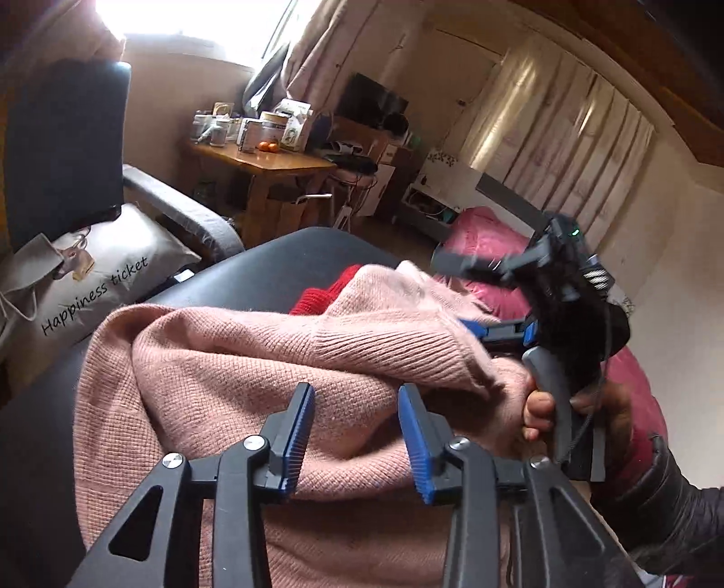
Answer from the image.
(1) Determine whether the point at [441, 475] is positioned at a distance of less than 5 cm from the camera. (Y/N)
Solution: N.
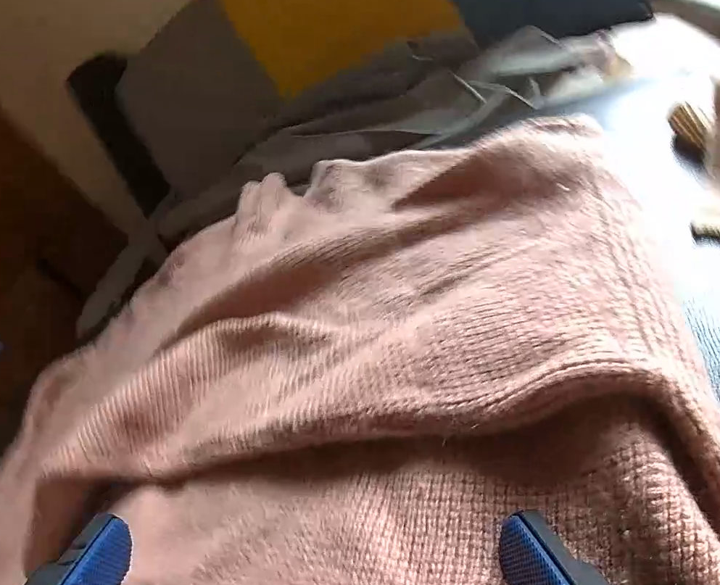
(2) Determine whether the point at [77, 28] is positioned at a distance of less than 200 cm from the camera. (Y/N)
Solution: Y.
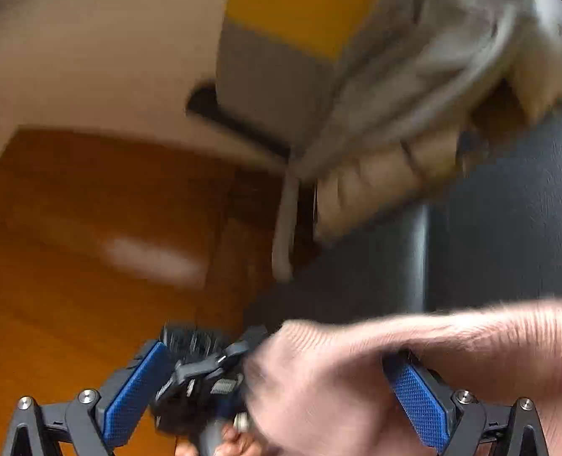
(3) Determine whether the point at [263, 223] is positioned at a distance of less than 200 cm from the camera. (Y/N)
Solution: Y.
